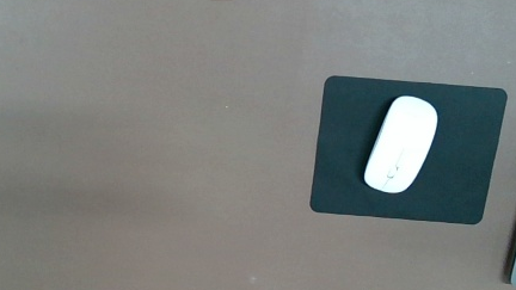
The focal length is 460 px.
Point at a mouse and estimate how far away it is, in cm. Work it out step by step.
Pixel: (400, 142)
Edge pixels: (383, 191), (421, 99)
Apparent span = √((421 - 383)² + (191 - 99)²) = 100 px
True span ≈ 11.1 cm
Distance from the camera = focal length · true span / apparent span = 460 · 11.1 / 100 = 51.1 cm
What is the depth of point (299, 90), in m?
0.53
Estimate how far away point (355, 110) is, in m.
0.53
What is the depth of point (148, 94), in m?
0.53
